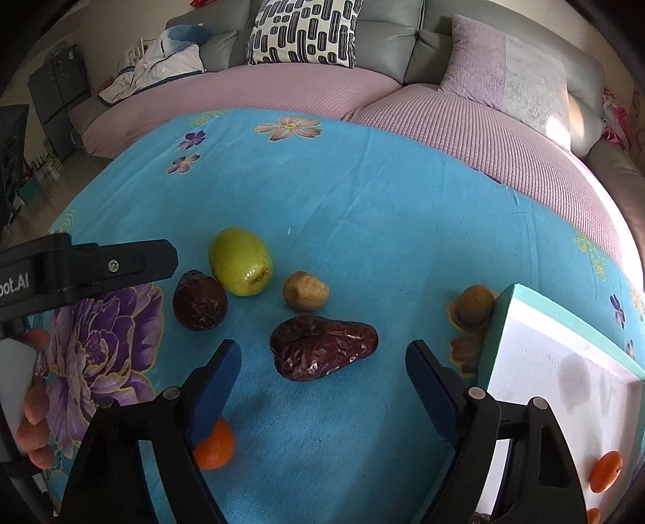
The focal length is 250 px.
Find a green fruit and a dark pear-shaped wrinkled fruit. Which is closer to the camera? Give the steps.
Green fruit: pixel (238, 257), depth ≈ 13.6 cm
Dark pear-shaped wrinkled fruit: pixel (310, 346), depth ≈ 10.9 cm
Depths: 10.9 < 13.6
Answer: dark pear-shaped wrinkled fruit
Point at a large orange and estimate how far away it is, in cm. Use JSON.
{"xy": [213, 452], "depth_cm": 8.4}
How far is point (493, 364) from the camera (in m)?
0.095
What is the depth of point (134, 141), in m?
0.534
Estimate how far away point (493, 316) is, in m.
0.124
